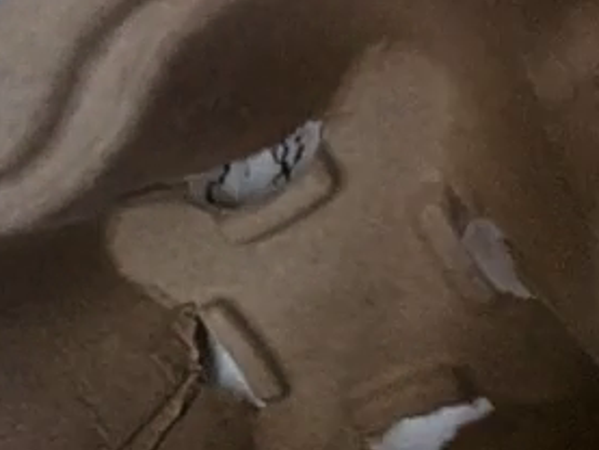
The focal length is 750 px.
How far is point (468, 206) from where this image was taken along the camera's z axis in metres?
0.108

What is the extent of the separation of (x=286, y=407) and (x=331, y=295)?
2.0 centimetres

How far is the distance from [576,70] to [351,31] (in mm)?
34

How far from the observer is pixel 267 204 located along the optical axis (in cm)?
10.8

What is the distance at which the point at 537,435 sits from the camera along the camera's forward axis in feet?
0.374

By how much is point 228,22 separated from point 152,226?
36mm

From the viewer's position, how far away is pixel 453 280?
112 mm

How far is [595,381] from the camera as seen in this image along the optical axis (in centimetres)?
11.2

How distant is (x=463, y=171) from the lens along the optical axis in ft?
0.350

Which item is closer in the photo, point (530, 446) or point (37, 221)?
point (37, 221)

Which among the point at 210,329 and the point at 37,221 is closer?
the point at 37,221

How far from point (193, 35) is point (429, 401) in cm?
6.9

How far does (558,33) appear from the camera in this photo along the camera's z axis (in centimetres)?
9.9

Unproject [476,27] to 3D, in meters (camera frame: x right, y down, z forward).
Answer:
(0.024, -0.026, 0.096)

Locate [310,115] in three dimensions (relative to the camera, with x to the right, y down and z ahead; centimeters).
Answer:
(0.2, -1.5, 10.4)

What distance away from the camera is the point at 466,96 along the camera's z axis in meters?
0.102

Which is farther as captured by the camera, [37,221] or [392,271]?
[392,271]

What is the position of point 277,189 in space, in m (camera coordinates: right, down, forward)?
(-0.003, -0.005, 0.108)

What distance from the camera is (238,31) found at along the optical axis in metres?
0.086

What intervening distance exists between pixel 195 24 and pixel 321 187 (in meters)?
0.035
